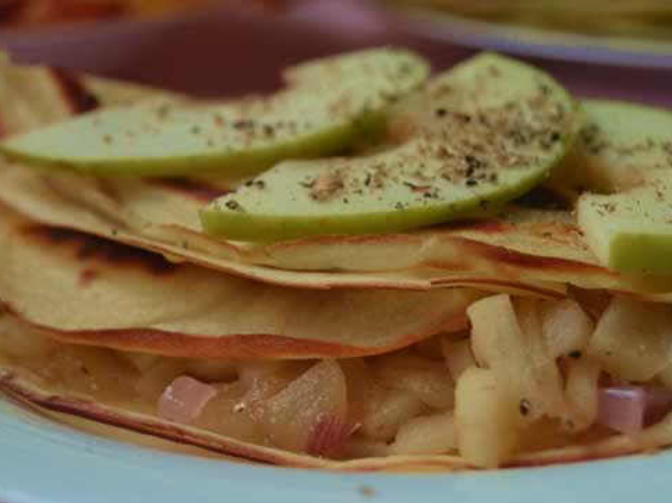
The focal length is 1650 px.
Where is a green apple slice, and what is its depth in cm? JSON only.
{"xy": [232, 124], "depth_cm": 27.1}
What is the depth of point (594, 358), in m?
0.222
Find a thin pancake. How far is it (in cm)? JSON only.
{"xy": [130, 414], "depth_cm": 22.9}
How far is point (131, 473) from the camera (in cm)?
19.8
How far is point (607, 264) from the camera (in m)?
0.215
